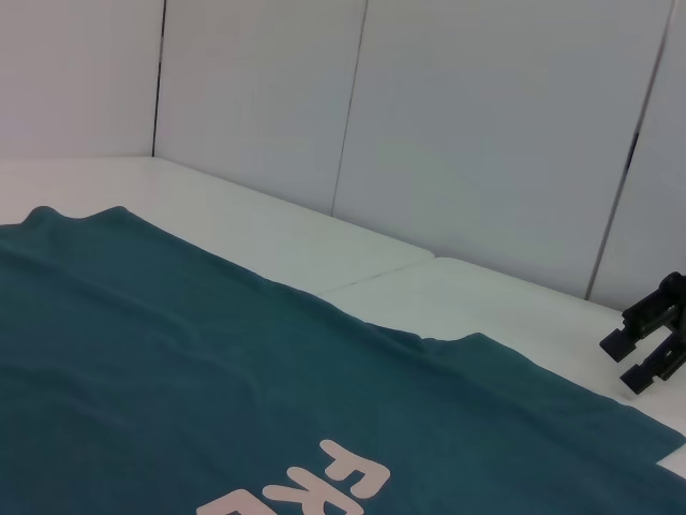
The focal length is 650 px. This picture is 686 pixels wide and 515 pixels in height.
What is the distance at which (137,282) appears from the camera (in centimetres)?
57.3

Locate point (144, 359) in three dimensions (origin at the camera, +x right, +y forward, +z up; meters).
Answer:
(-0.130, 0.445, -0.066)

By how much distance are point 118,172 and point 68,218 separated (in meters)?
0.315

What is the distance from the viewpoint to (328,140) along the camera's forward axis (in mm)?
963

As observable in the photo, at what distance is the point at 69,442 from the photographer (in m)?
0.347

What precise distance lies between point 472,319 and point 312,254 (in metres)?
0.212

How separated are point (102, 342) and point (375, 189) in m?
0.547

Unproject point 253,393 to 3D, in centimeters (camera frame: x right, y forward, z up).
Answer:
(-5.3, 42.1, -8.4)

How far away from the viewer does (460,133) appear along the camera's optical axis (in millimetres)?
849

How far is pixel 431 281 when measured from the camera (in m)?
0.757

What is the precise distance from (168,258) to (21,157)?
45.7 centimetres

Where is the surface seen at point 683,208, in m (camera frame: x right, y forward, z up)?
(0.380, 0.722, 0.059)

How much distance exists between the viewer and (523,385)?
20.02 inches

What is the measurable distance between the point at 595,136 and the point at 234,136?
55.6cm

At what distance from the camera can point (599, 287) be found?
78.6 cm

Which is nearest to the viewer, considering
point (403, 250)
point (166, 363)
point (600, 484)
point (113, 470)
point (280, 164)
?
point (113, 470)

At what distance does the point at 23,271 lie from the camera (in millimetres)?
554

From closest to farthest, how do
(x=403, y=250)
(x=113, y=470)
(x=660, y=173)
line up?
(x=113, y=470)
(x=660, y=173)
(x=403, y=250)

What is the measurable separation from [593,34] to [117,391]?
2.100 feet

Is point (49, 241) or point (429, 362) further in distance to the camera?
point (49, 241)

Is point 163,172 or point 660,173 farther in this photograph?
point 163,172

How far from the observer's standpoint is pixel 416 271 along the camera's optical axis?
784 millimetres

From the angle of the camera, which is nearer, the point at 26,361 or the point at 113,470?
the point at 113,470
